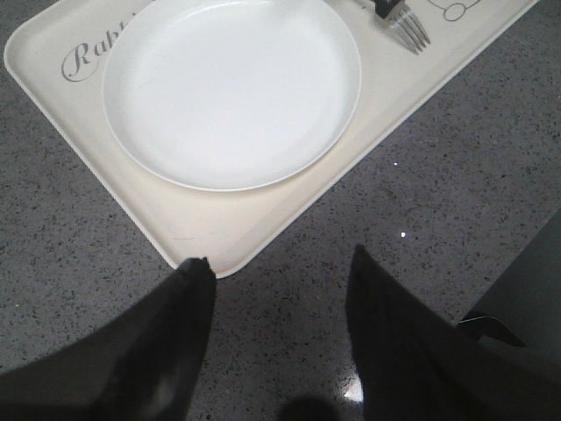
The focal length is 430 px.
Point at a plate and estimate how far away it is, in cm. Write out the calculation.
Location: (229, 94)
Edge pixels: (102, 95), (358, 95)
Span in pixels = 358 − 102 = 256 px
Actual span ≈ 18.1 cm
Distance = focal length × actual span / span in pixels = 430 × 18.1 / 256 = 30.4 cm
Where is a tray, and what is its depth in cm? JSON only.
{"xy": [55, 54], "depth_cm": 34.7}
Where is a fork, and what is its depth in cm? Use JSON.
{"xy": [412, 32], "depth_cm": 33.0}
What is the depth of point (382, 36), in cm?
33.9
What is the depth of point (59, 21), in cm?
35.7
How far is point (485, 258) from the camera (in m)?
0.270
